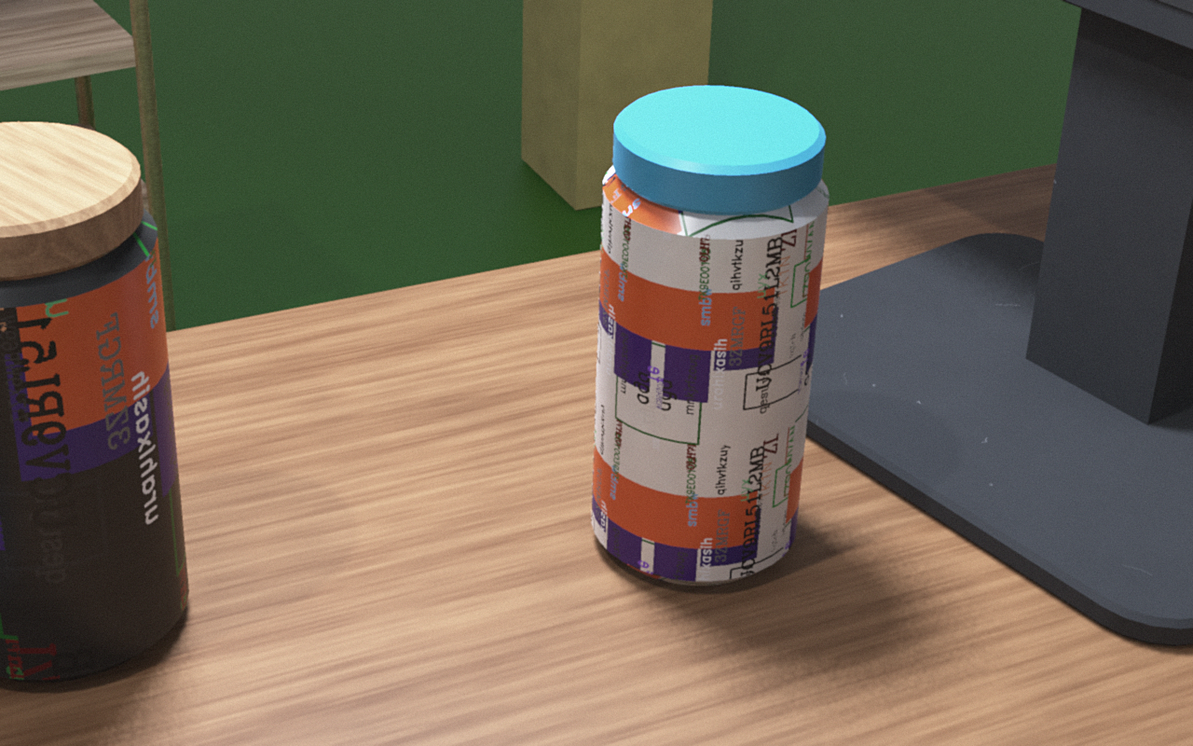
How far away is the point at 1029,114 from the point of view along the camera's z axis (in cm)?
323.1

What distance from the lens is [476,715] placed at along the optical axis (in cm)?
56.0

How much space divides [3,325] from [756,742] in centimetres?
22.9

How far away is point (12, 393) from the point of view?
51.2 centimetres

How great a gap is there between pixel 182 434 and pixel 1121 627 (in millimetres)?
312

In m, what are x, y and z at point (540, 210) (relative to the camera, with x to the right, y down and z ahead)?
(-0.080, -0.232, 2.874)

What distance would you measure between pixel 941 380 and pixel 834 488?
70 millimetres

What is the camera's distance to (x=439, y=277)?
8.820 feet

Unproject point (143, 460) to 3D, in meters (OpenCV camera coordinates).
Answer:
(-0.122, 0.024, 0.546)

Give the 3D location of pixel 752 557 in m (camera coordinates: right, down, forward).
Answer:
(0.047, 0.056, 0.608)

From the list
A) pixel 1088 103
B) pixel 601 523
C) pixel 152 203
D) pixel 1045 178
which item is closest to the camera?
pixel 601 523

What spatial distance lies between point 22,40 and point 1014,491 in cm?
134.4

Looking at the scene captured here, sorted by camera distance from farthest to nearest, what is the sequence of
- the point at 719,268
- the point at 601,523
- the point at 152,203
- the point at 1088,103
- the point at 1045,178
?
the point at 152,203, the point at 1045,178, the point at 1088,103, the point at 601,523, the point at 719,268

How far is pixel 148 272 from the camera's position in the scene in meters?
0.528

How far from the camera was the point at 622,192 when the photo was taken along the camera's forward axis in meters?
0.566

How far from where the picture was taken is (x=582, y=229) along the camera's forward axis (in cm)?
282.4

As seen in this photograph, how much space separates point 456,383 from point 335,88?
2.591 metres

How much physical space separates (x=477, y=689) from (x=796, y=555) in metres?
0.118

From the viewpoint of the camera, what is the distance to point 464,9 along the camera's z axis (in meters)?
3.562

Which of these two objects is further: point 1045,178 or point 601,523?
point 1045,178

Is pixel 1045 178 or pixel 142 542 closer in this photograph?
pixel 142 542

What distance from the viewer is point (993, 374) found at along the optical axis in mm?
712
